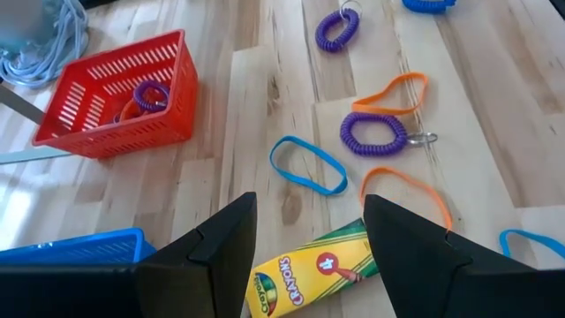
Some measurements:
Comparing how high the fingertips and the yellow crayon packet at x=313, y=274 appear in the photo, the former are higher.
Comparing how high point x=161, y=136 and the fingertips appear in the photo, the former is higher.
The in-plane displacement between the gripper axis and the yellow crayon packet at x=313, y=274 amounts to 1.0 cm right and 8.3 cm down.
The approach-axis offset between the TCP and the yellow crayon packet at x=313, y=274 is 6.0 cm.
